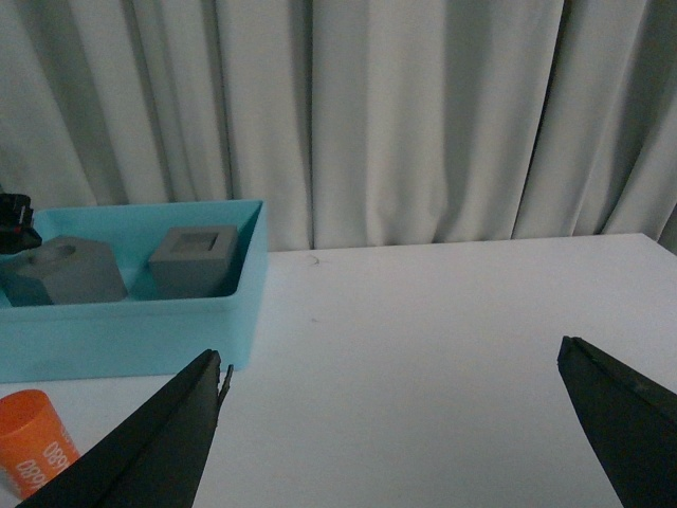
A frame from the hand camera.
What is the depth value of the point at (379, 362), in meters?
0.467 meters
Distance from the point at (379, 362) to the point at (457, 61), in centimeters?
39.0 centimeters
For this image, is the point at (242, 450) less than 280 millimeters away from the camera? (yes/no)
no
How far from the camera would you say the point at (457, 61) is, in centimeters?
53.8 centimeters
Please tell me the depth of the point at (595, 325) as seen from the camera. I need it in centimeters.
51.2 centimeters
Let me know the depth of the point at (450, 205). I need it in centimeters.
66.1 centimeters
